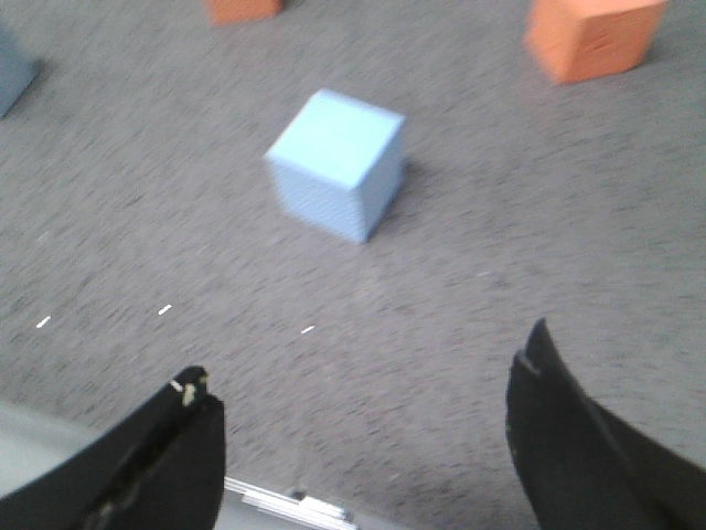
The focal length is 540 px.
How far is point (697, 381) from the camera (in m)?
0.293
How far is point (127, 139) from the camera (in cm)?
40.4
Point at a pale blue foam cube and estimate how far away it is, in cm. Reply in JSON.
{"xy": [334, 162], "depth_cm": 31.4}
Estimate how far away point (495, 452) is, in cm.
27.9
